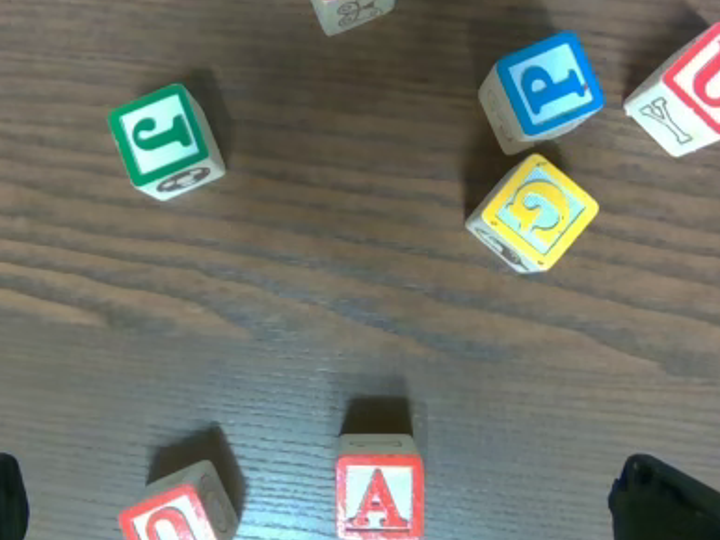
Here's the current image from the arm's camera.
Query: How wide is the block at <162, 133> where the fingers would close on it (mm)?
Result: roughly 32 millimetres
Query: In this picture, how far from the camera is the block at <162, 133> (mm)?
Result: roughly 214 millimetres
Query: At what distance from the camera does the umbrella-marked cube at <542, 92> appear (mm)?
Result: roughly 208 millimetres
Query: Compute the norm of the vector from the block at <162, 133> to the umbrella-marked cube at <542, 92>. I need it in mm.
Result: roughly 133 millimetres
